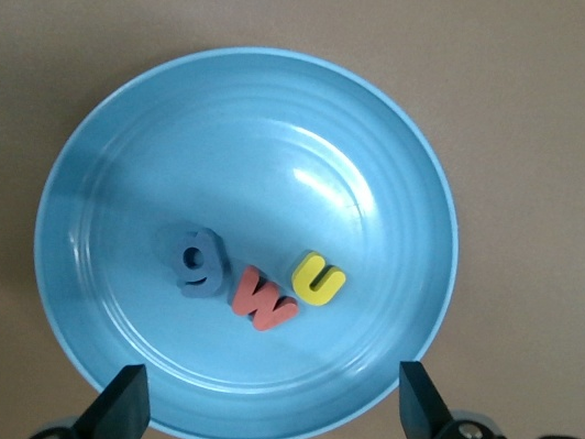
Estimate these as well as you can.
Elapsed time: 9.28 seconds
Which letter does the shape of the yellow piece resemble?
The letter U

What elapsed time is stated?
The stated elapsed time is 9.28 seconds.

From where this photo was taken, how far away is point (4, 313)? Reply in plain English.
Along the camera's viewing axis, point (4, 313) is 22 cm out.

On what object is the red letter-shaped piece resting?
On the blue plate

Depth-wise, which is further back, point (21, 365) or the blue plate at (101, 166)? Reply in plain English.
Between point (21, 365) and the blue plate at (101, 166), the one lying at greater depth is point (21, 365).

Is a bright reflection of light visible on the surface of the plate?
Yes, a bright reflection is visible

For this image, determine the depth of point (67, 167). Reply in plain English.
The camera sees point (67, 167) at a depth of 19 cm.

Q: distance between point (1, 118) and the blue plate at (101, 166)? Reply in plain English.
The estimated distance from the blue plate at (101, 166) to point (1, 118) is 5 cm.

